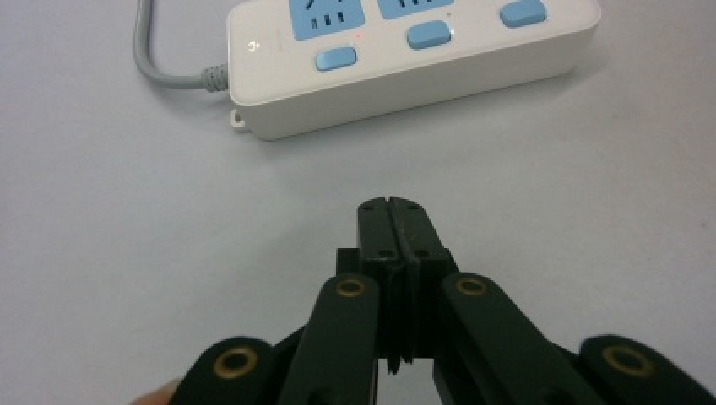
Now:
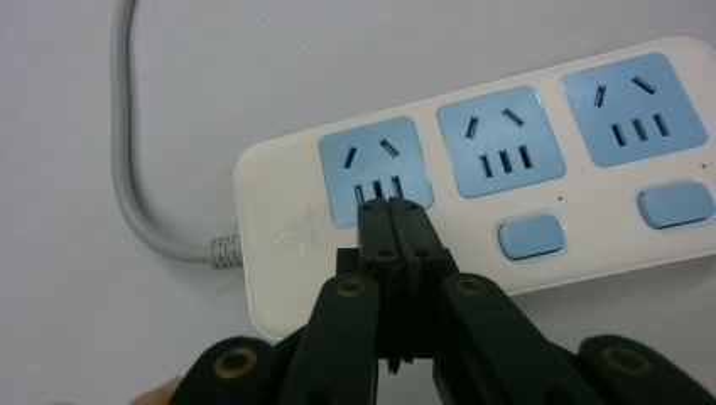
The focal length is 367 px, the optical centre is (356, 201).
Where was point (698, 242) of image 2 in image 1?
[537, 32]
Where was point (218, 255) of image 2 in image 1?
[210, 75]
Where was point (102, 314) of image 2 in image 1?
[112, 142]
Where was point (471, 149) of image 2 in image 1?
out of view
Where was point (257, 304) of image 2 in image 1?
[235, 87]
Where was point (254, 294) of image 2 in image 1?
[233, 81]
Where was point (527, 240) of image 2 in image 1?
[425, 35]
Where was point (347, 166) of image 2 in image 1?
[307, 8]
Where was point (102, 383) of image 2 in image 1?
[106, 186]
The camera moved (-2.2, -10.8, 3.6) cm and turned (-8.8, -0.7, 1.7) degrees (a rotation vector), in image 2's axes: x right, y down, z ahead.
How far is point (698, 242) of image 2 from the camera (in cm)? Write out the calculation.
Same point in image 1: (537, 32)
Lens distortion: small
Corrected for the turn = (537, 32) rotated by (8.8, 0.7, -1.7) degrees = (553, -50)
Disparity in y = -50 − 242 = -292 px
Pixels from centre = -50 − 201 = -251 px
Depth = (focal length × move down − pixels from centre × move ahead) ÷ disparity = (367 × (-10.8) − (-251) × 3.6) ÷ (-292) = (-3963.6 − (-903.6)) ÷ (-292) = -3060 ÷ (-292) = 10.5 cm
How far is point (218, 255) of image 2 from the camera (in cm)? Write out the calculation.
Same point in image 1: (210, 75)
Lens distortion: small
Corrected for the turn = (210, 75) rotated by (8.8, 0.7, -1.7) degrees = (201, 14)
Disparity in y = 14 − 255 = -241 px
Pixels from centre = 14 − 201 = -187 px
Depth = (focal length × move down − pixels from centre × move ahead) ÷ disparity = (367 × (-10.8) − (-187) × 3.6) ÷ (-241) = (-3963.6 − (-673.2)) ÷ (-241) = -3290.4 ÷ (-241) = 13.7 cm
